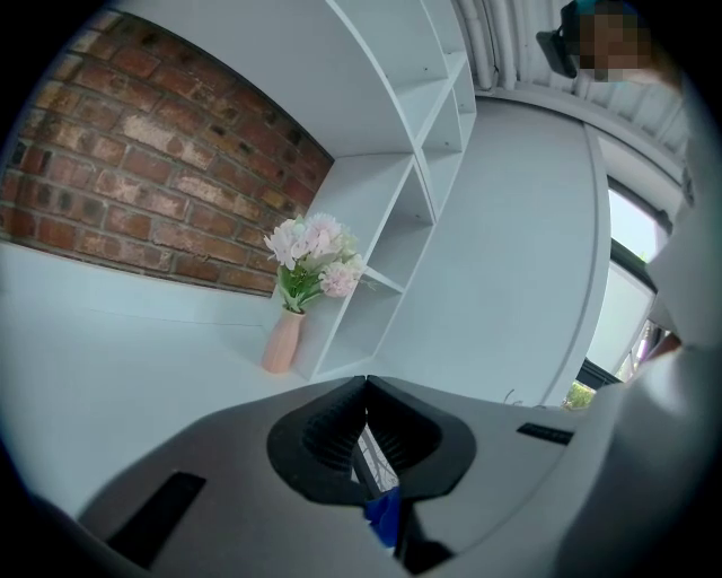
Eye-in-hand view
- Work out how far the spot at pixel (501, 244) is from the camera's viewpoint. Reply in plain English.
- From where the picture was taken, the spot at pixel (501, 244) is about 0.536 metres away.
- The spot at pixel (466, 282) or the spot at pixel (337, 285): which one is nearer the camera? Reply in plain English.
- In the comparison between the spot at pixel (466, 282) and the spot at pixel (337, 285), the closer to the camera is the spot at pixel (337, 285).
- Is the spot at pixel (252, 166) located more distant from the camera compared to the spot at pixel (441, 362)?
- no
